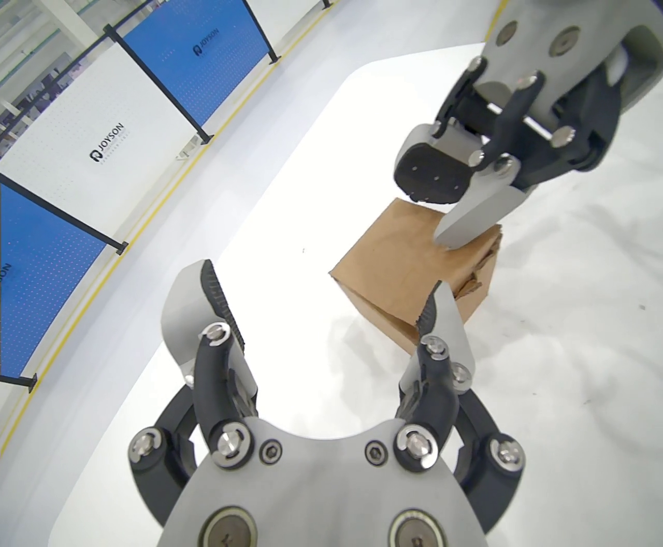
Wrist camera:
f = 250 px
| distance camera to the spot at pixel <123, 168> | 85.0 inches. |
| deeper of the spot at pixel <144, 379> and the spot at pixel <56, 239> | The spot at pixel <56, 239>. |
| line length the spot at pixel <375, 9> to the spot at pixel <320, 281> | 145.5 inches. |
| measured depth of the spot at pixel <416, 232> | 6.5 inches. |
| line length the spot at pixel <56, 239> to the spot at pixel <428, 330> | 112.8 inches. |
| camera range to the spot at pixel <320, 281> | 11.3 inches. |
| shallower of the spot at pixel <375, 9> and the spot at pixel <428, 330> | The spot at pixel <428, 330>. |
